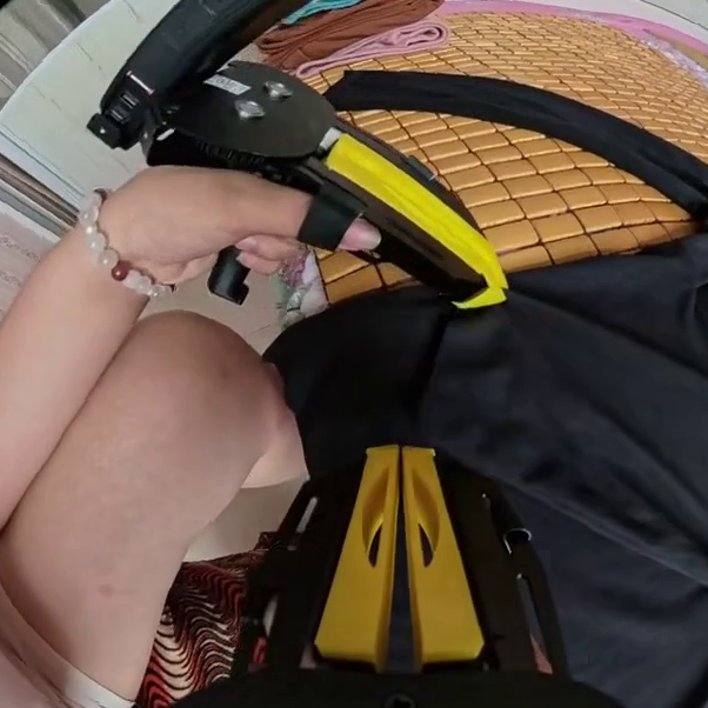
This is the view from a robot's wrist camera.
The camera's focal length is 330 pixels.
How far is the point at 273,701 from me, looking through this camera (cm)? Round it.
Around 3 cm
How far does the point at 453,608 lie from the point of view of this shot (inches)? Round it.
Around 2 in
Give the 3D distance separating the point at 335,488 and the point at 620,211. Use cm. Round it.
Around 34 cm
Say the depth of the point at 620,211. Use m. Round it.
Around 0.24 m
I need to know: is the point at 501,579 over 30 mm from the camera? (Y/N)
Y
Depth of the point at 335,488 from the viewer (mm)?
Around 91 mm
